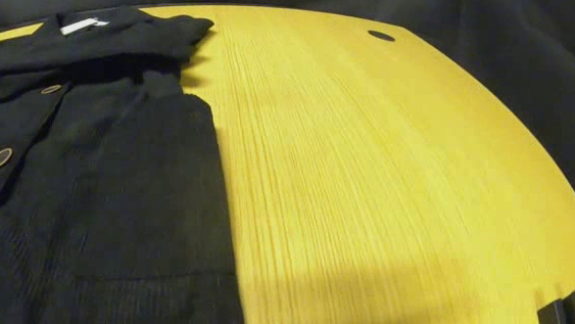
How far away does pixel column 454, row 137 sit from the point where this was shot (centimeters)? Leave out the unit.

36.4

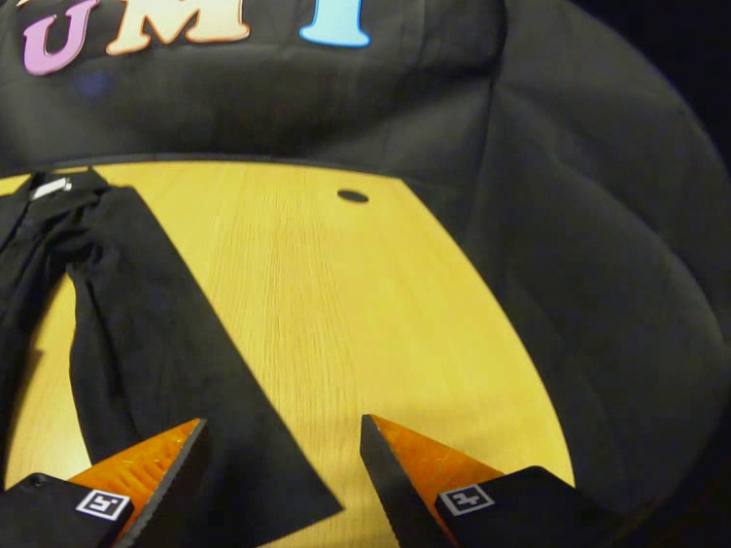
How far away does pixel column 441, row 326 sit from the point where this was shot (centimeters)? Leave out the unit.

30.9

